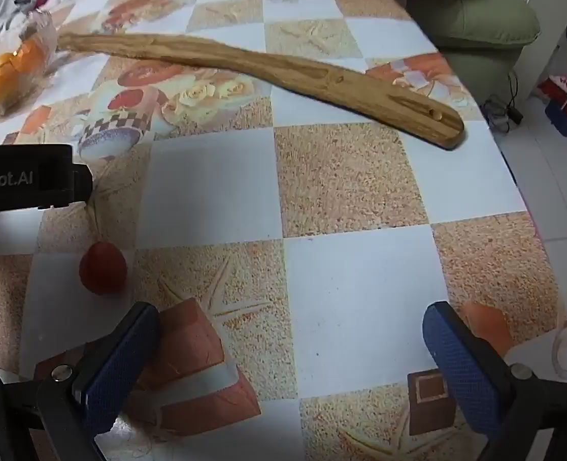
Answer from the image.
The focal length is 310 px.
<question>Distance of the surface at <53, 267> from the lens? Tell me briefly.</question>
<answer>Approximately 0.123 m.</answer>
<question>Distance of the surface at <366, 29> from the lens? Tell me briefly.</question>
<answer>Approximately 0.203 m.</answer>
<question>Distance of the surface at <341, 324> from the lens? Tell me briefly.</question>
<answer>Approximately 0.112 m.</answer>
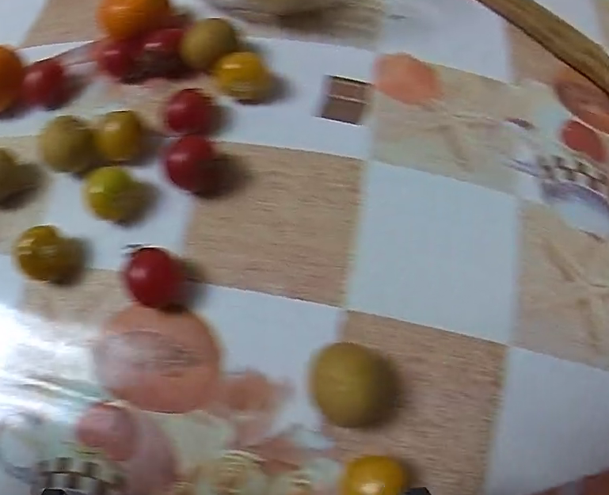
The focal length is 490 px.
<question>Distance of the surface at <481, 238> from the lens? Tell me briefly.</question>
<answer>Approximately 0.187 m.</answer>
<question>Distance of the surface at <228, 312> from the lens? Tell me briefly.</question>
<answer>Approximately 0.177 m.</answer>
<question>Distance of the surface at <48, 125> from the lens? Tell me briefly.</question>
<answer>Approximately 0.186 m.</answer>
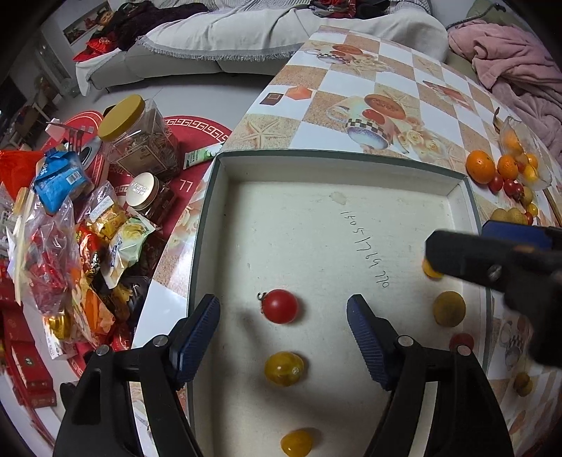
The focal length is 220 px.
<question>Distance of the surface at <391, 206> from the lens? Tell me briefly.</question>
<answer>Approximately 0.160 m.</answer>
<question>Distance of the surface at <105, 211> from the lens? Tell me briefly.</question>
<answer>Approximately 0.304 m.</answer>
<question>Distance of the surface at <370, 305> from the lens? Tell me briefly.</question>
<answer>Approximately 0.137 m.</answer>
